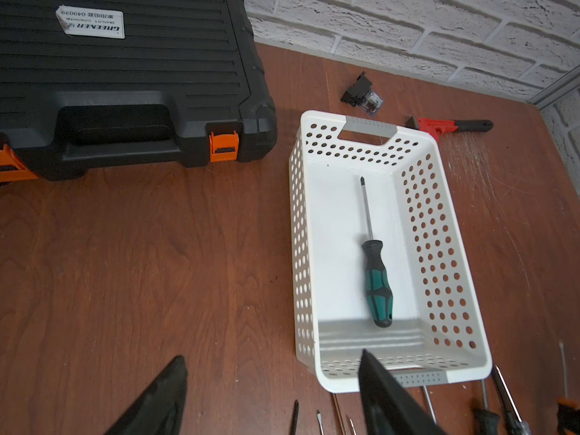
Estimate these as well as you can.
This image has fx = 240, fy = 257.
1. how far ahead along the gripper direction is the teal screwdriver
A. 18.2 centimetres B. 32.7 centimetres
A
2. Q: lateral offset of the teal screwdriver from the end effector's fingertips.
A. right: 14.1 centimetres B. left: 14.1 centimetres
A
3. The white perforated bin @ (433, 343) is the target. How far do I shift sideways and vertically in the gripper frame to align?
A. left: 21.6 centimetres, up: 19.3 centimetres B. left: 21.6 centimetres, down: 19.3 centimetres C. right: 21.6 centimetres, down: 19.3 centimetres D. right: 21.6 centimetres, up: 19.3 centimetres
C
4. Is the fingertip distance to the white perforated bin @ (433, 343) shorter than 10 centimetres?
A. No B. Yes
A
